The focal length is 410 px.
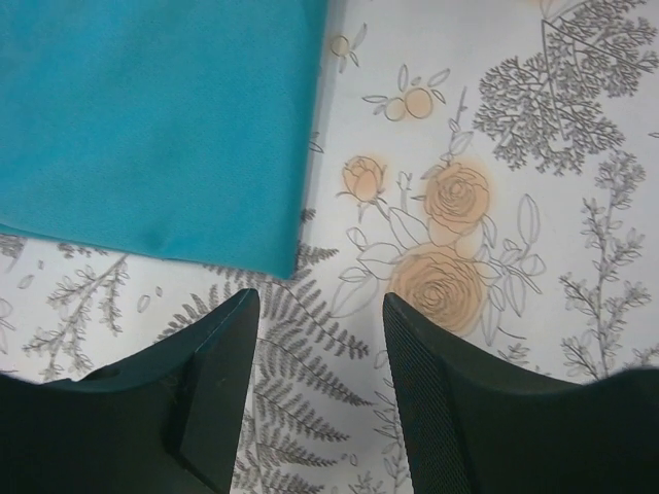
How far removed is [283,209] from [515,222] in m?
0.096

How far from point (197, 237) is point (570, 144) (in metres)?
0.161

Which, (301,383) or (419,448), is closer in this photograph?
(419,448)

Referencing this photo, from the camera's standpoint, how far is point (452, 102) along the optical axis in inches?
6.57

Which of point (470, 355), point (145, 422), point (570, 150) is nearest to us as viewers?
point (145, 422)

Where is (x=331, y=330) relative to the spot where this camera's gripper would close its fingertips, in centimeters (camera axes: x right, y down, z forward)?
(0.6, 1.6, 2.4)

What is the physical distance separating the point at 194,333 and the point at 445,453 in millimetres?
62

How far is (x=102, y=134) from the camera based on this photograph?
0.583 ft

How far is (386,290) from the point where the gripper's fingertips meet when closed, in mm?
36

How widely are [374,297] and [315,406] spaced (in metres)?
0.054

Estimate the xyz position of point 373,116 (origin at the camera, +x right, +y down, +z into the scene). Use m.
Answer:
(0.022, -0.057, 0.170)

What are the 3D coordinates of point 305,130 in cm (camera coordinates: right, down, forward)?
(-0.7, -5.1, 17.1)

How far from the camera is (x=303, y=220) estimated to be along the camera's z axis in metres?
0.174

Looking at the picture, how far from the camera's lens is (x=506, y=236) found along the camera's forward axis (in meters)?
0.166

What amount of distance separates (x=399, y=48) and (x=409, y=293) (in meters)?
0.103

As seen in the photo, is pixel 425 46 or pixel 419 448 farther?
pixel 425 46

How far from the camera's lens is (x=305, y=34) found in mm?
167

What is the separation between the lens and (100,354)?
0.184 meters

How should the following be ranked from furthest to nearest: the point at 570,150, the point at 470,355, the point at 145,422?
the point at 570,150, the point at 470,355, the point at 145,422

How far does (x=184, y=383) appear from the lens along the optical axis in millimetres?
74

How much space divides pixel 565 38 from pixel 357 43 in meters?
0.084

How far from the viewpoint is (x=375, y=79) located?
0.170 metres

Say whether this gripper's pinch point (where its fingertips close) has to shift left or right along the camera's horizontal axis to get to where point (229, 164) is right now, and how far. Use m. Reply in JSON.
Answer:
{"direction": "left", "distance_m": 0.038}

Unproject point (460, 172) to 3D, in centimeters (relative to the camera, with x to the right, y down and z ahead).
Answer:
(5.8, -3.3, 16.7)

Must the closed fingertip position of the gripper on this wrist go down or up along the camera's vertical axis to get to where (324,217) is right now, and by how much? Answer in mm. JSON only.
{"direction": "up", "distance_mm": 32}

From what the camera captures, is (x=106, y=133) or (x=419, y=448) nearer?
(x=419, y=448)

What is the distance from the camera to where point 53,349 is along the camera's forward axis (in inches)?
7.35
